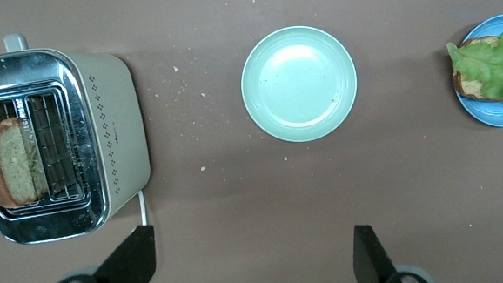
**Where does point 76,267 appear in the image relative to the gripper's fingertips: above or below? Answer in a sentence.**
In the image, point 76,267 is below the gripper's fingertips.

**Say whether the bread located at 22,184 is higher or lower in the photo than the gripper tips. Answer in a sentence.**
In the photo, the bread located at 22,184 appears higher than the gripper tips.

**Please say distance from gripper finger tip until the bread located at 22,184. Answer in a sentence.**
The gap from the gripper tips to the bread located at 22,184 is around 381 millimeters.

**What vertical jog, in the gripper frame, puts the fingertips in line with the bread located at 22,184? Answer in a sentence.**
The up/down move of the end effector in its own frame that lines it up with the bread located at 22,184 is 54 millimeters down.

